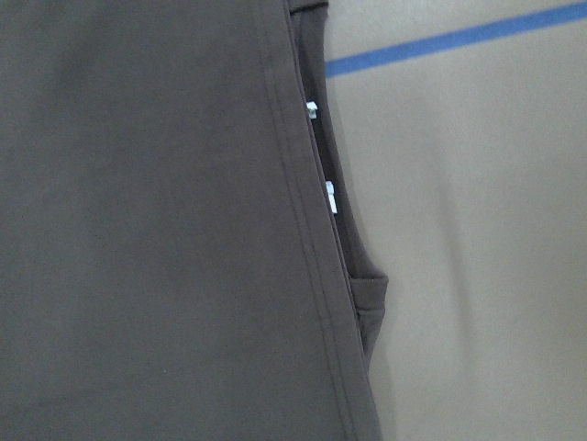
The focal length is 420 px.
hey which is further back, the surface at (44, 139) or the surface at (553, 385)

The surface at (44, 139).

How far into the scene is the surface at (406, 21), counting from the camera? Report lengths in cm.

25.1 centimetres.

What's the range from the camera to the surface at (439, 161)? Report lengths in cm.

24.9 centimetres.

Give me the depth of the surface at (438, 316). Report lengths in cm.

24.9 centimetres.

